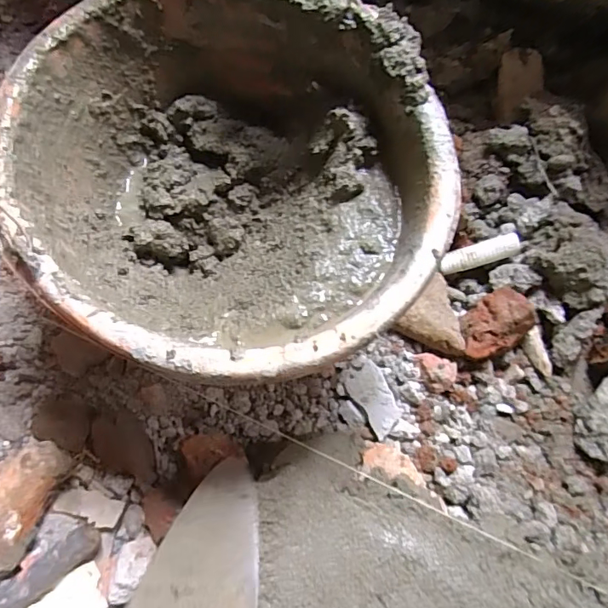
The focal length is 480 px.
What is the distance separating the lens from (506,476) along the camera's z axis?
0.393m

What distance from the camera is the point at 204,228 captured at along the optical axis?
401 mm

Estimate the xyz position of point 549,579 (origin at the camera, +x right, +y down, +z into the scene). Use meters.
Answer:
(0.166, 0.187, 0.323)

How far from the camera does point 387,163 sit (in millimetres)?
321

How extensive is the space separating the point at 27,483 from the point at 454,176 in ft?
1.222

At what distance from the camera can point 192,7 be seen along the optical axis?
1.117ft

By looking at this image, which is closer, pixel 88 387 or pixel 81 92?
pixel 81 92

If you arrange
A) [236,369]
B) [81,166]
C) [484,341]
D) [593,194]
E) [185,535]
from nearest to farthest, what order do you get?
1. [236,369]
2. [185,535]
3. [81,166]
4. [484,341]
5. [593,194]

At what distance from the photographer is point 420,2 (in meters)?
0.566

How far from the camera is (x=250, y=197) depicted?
38.9 cm

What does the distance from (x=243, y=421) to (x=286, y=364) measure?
19.0cm

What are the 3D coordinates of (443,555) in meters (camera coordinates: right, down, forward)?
(0.097, 0.175, 0.332)

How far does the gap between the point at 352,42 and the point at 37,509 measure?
1.335ft

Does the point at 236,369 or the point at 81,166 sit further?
the point at 81,166

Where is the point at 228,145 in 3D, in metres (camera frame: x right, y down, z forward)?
(-0.061, -0.128, 0.386)

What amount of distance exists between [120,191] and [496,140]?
1.104ft

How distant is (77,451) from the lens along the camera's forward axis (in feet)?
1.355

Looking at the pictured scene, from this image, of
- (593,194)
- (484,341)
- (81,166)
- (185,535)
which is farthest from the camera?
(593,194)

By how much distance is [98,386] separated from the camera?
0.434m

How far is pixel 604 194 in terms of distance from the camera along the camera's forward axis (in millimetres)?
443

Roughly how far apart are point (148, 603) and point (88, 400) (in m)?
0.188

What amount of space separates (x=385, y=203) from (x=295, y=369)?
0.136 metres

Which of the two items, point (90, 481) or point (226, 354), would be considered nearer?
point (226, 354)
